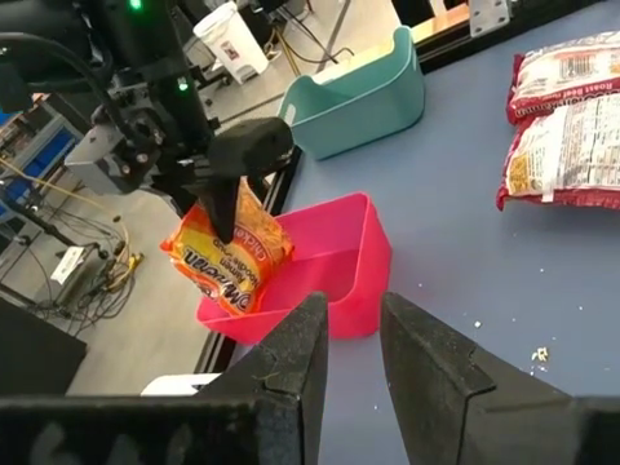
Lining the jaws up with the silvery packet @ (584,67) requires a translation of 238 mm right and 71 mm up.
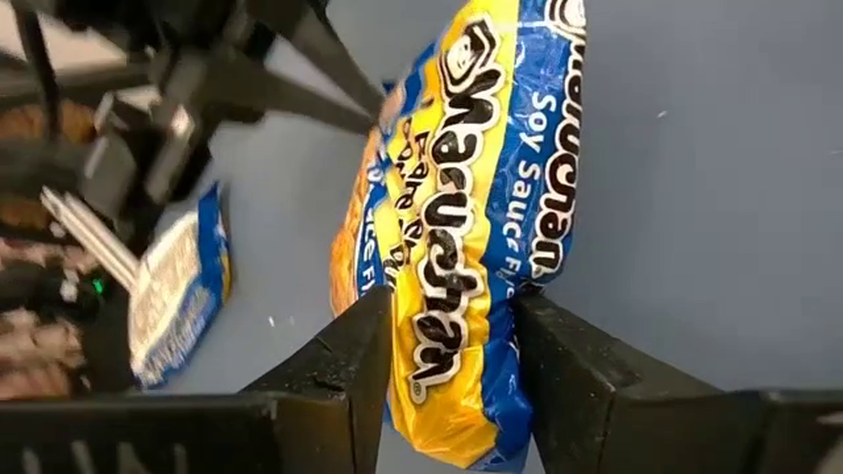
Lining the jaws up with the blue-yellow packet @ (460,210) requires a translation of 2 mm left and 28 mm up.
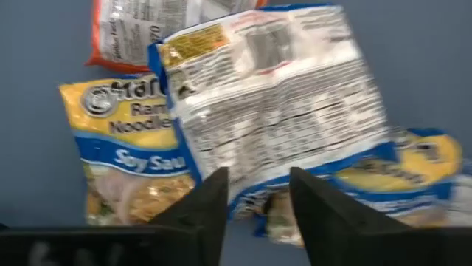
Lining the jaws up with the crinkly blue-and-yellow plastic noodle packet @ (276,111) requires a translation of 12 mm right and 21 mm up.
